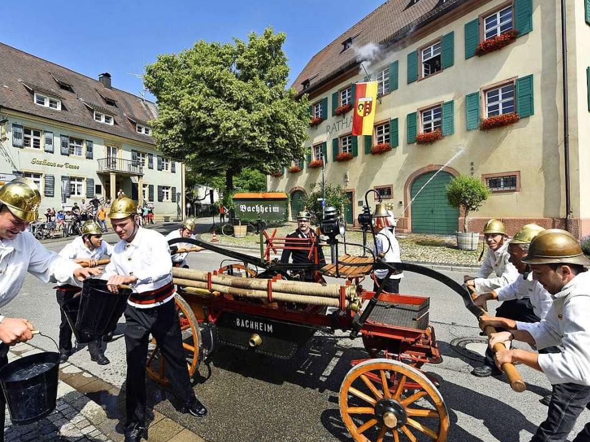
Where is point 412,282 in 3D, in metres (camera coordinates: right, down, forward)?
(2.72, 1.44, 7.81)

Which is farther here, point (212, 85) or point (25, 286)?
point (212, 85)

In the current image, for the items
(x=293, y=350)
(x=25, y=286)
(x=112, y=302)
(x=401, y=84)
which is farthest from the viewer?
(x=401, y=84)

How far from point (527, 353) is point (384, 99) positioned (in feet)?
60.6

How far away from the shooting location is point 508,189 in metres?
13.6

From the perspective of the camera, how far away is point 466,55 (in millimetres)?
14896

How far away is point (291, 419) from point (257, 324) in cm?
83

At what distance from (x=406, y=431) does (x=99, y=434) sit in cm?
235

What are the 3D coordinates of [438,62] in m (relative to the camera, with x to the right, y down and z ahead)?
(6.87, -7.57, 16.36)

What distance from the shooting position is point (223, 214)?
69.7 feet

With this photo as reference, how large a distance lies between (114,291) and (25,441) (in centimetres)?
145

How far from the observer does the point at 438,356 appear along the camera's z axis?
9.00ft

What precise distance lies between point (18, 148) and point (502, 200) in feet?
91.4

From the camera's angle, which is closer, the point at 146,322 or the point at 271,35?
the point at 146,322

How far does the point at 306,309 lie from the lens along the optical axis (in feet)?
11.2

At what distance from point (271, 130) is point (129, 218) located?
15.3 m

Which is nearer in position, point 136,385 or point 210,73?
point 136,385

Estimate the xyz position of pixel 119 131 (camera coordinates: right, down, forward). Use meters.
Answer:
(-15.00, -7.62, 28.56)

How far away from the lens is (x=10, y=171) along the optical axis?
21353 millimetres

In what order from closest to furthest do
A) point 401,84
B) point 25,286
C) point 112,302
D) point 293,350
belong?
point 112,302 → point 293,350 → point 25,286 → point 401,84

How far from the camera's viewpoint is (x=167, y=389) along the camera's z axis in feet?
10.9

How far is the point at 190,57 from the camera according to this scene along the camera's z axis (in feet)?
58.0

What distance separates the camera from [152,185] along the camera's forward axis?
31520 mm
